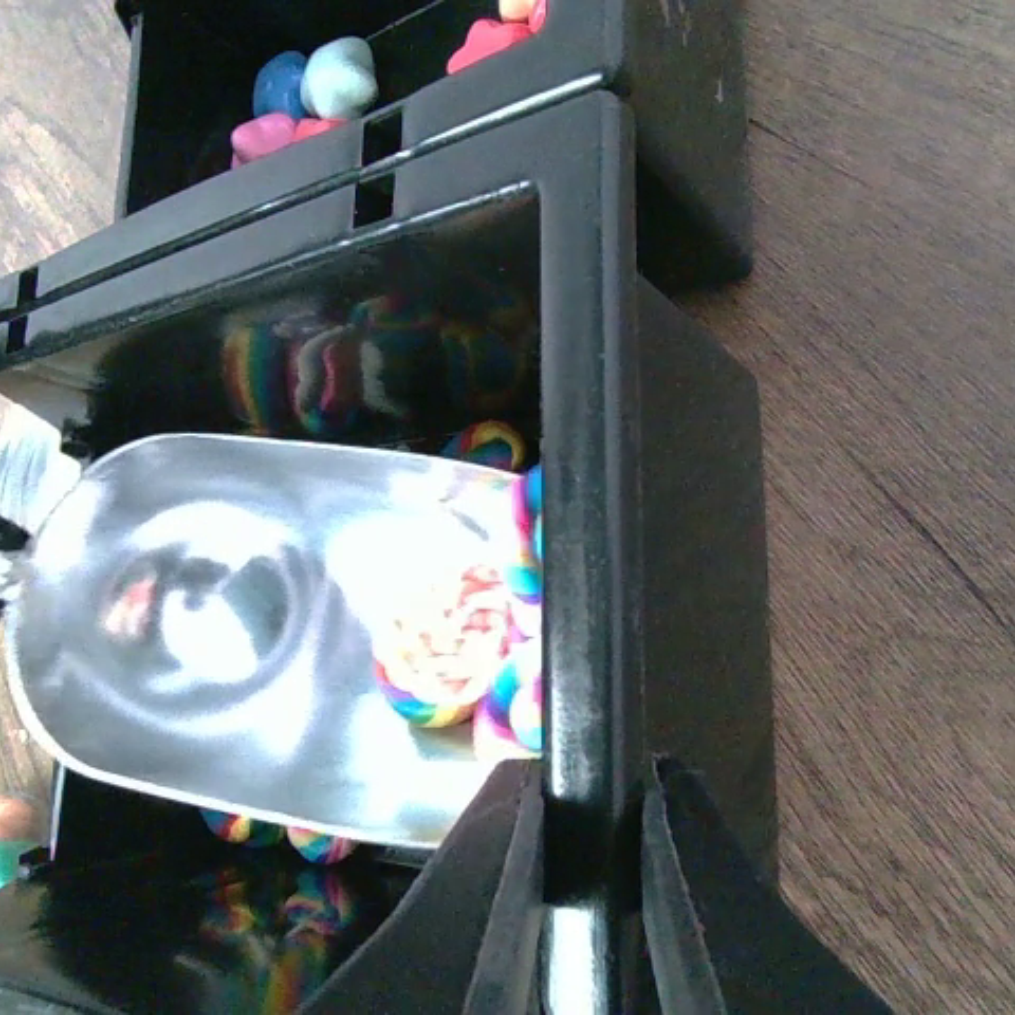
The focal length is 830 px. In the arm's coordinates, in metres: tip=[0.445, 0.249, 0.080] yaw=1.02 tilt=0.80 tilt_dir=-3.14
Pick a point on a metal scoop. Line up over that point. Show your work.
Metal scoop: pixel (195, 603)
Where the gripper would land: (589, 805)
Error right in the picture ≈ -0.081 m
Error up in the picture ≈ 0.027 m
Picture right, in the arm's axes = (cos(yaw), sin(yaw)) = (cos(1.02), sin(1.02)) = (0.523, 0.852)
Picture up, in the arm's axes = (-sin(yaw), cos(yaw)) = (-0.852, 0.523)
Move = error right × picture right + error up × picture up = -0.081 × (0.523, 0.852) + 0.027 × (-0.852, 0.523) = (-0.065, -0.055) m
New position = tip + move = (0.445, 0.249) + (-0.065, -0.055) = (0.380, 0.194) m
Length of the move = √((-0.065)² + (-0.055)²) = 0.085 m
Lined up already (within 0.02 m)? 0.085 ≥ 0.02, so no
